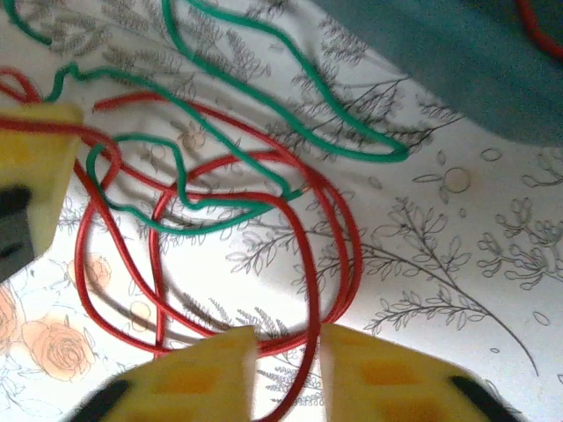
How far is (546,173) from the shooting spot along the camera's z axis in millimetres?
114

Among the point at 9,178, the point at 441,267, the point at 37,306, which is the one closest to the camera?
the point at 9,178

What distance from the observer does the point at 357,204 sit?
123 mm

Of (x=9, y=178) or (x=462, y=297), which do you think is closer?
(x=9, y=178)

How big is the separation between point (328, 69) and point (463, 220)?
0.231ft

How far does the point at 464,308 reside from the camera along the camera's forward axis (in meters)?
0.124

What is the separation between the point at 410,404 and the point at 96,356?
13.5 cm

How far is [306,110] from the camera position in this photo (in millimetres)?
121

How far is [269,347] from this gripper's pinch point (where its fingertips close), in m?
0.043

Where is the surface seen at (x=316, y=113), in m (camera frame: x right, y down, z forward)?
(0.011, -0.034, 0.120)

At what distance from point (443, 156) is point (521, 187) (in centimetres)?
2.8

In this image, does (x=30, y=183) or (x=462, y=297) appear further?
(x=462, y=297)

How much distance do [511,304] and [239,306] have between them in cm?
9.9

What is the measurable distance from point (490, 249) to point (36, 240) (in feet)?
0.455

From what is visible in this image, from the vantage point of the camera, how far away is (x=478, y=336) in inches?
4.89

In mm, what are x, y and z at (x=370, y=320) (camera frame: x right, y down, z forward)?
(32, 41, 128)

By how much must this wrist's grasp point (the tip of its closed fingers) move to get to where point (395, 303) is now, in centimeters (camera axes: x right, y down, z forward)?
(4.0, -0.1, 3.3)

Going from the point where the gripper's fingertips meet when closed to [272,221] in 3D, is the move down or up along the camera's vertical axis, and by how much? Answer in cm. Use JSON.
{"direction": "up", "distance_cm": 3.2}

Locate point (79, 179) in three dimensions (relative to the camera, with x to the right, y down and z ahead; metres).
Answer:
(-0.080, -0.012, 0.133)

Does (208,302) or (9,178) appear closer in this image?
(9,178)

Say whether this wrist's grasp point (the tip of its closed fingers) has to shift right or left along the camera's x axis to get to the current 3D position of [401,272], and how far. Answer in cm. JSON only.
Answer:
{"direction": "right", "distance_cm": 4.1}

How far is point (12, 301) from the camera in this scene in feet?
0.473

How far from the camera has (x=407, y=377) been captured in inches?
2.57

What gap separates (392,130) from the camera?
118mm

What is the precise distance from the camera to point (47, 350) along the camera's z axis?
146 mm

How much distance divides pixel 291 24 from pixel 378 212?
72mm

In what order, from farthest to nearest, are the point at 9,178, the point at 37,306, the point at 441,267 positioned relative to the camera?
1. the point at 37,306
2. the point at 441,267
3. the point at 9,178
